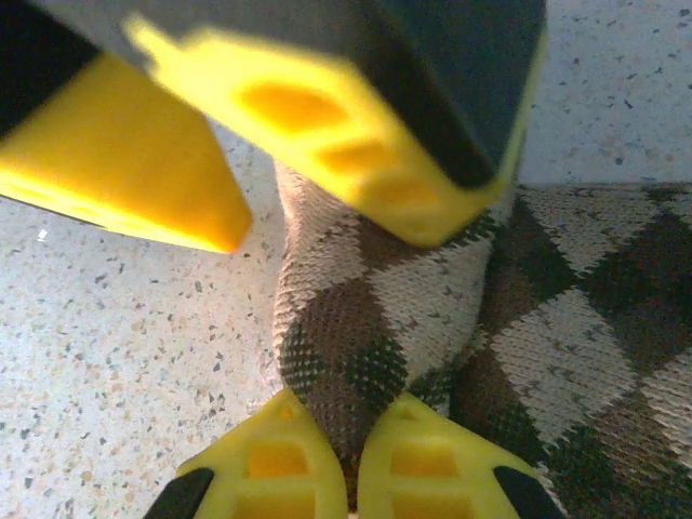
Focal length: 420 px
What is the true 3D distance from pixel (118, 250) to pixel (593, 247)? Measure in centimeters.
15.9 cm
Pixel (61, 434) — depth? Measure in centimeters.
14.1 cm
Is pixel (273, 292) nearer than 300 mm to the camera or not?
yes
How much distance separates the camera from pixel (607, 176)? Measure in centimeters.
11.0 cm
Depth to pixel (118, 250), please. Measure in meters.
0.162 m
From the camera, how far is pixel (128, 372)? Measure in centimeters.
14.0 cm
